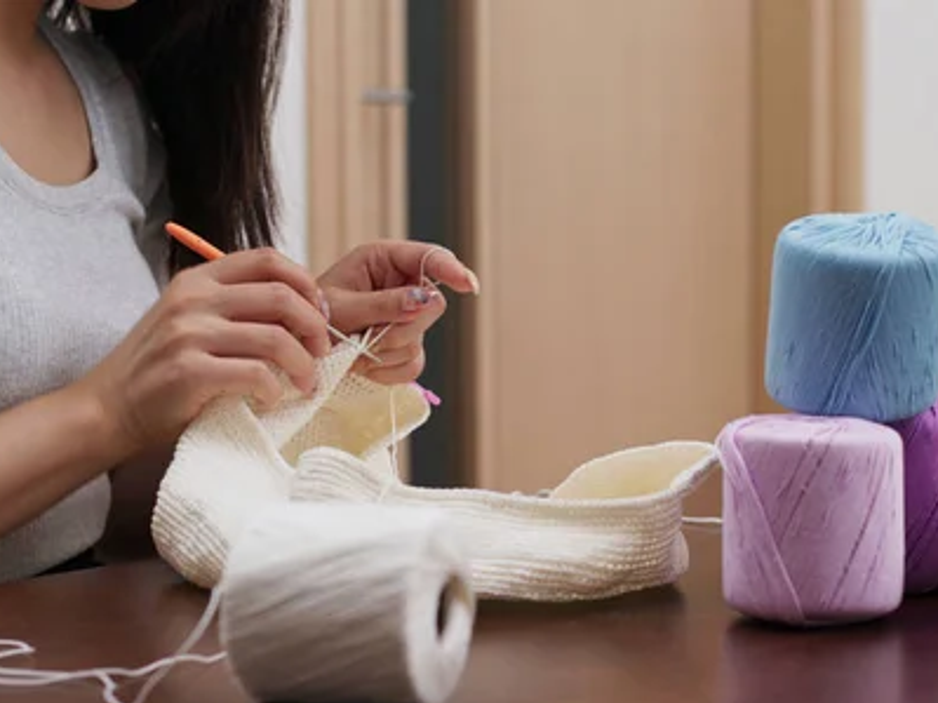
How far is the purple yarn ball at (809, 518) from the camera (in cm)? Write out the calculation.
Endpoints: (809, 416), (809, 625)
Real size: about 7.3 cm
Size in the image = 625 - 416 = 209 px
Focal length: about 3150 px
Distance from the camera = focal length * real size / size in the image = 3150 * 7.3 / 209 = 110.0 cm
